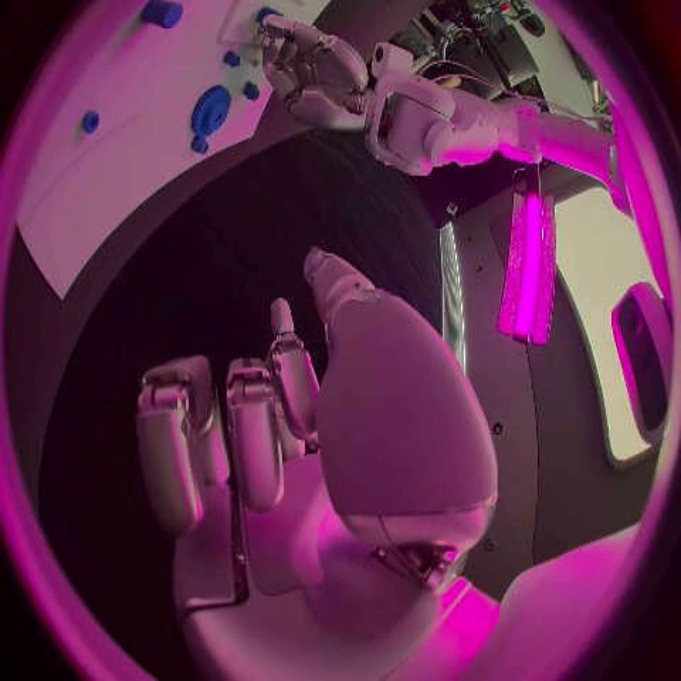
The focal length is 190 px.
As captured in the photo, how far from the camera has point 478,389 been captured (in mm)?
1235

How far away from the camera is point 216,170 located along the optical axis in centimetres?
27.0

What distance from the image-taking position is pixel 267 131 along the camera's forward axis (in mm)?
318

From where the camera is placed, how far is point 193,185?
0.237 m

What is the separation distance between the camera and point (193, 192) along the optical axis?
0.249 meters

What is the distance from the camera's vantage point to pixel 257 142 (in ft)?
1.055

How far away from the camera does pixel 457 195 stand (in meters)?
2.169

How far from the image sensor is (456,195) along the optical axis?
2.182m

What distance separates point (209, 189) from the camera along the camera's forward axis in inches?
11.29

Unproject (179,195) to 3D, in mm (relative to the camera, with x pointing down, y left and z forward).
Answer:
(-190, 253, 218)
